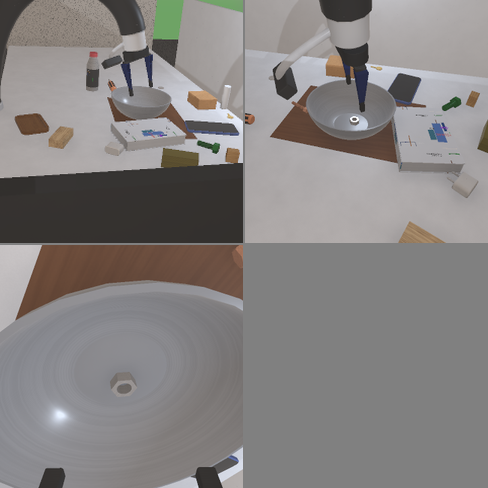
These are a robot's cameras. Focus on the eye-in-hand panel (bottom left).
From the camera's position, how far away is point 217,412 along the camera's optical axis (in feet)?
0.577

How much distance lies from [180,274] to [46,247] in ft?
0.265

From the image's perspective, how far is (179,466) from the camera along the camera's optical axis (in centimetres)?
19.3

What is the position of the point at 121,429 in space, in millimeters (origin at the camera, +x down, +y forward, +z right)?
(63, 209, 0)

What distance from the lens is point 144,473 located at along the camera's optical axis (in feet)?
0.653

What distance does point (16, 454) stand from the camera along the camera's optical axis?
153mm

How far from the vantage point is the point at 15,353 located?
11.5cm

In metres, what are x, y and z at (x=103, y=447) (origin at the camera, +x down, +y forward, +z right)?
(0.079, 0.203, -0.017)

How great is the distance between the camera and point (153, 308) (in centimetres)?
12.6

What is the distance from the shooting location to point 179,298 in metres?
0.104

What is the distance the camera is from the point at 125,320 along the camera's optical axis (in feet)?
0.464

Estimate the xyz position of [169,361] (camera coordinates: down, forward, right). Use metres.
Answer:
(-0.004, 0.174, 0.041)

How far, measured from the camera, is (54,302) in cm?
6.9
